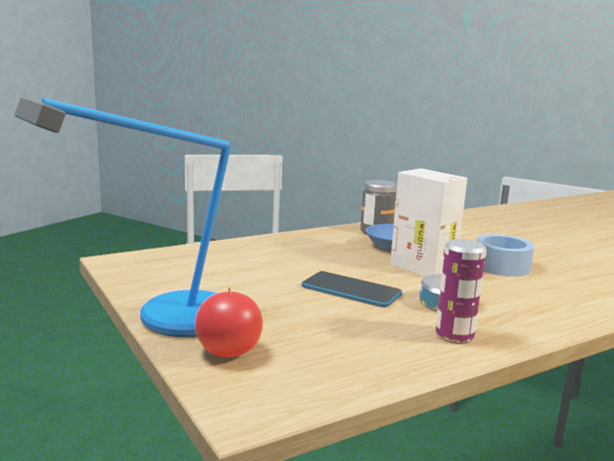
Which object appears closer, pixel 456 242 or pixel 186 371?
pixel 186 371

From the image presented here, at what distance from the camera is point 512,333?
2.825 feet

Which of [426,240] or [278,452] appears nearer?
[278,452]

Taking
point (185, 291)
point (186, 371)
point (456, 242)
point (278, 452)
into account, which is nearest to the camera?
point (278, 452)

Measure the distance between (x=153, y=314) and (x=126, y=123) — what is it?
0.26 meters

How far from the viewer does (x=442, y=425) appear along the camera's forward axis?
2.24 metres

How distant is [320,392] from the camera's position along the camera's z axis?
0.69m

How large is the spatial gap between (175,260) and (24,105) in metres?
0.46

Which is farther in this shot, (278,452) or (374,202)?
(374,202)

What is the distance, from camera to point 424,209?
104.3 cm

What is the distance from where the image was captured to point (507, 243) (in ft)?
3.80

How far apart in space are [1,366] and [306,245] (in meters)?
1.88

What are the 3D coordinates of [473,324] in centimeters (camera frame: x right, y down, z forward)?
(22.3, 12.5, 81.8)

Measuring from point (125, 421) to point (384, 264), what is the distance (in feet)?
4.81

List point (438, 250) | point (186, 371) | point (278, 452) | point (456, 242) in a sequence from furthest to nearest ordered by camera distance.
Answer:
point (438, 250) > point (456, 242) > point (186, 371) > point (278, 452)

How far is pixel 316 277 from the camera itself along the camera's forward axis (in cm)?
101.8

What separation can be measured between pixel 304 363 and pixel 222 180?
0.27 m

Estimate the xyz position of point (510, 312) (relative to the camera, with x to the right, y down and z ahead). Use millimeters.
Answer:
(311, 125, 933)

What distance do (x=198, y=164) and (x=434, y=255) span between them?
173.3 cm

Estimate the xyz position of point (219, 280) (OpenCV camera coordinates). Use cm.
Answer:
(-14.4, 8.3, 100.5)

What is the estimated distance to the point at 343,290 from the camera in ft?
3.17

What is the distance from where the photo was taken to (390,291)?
0.97 meters

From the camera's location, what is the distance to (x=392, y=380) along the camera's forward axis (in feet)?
2.37
